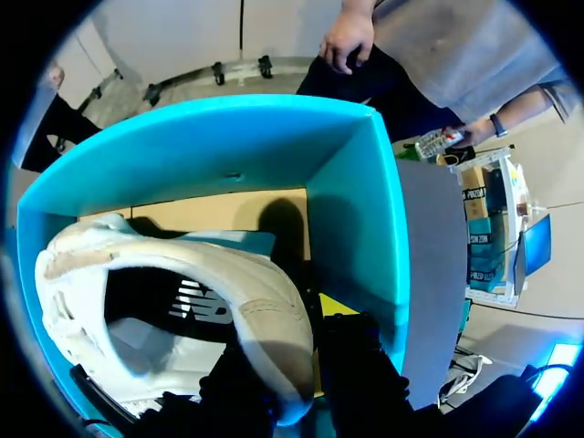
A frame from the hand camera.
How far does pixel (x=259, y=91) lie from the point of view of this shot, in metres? about 1.014 metres
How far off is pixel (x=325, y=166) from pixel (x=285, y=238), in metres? about 0.090 metres
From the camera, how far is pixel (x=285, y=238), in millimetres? about 199 millimetres
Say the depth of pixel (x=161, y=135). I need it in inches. about 2.6 inches
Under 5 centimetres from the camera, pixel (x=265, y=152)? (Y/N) N
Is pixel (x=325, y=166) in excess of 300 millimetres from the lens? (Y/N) N
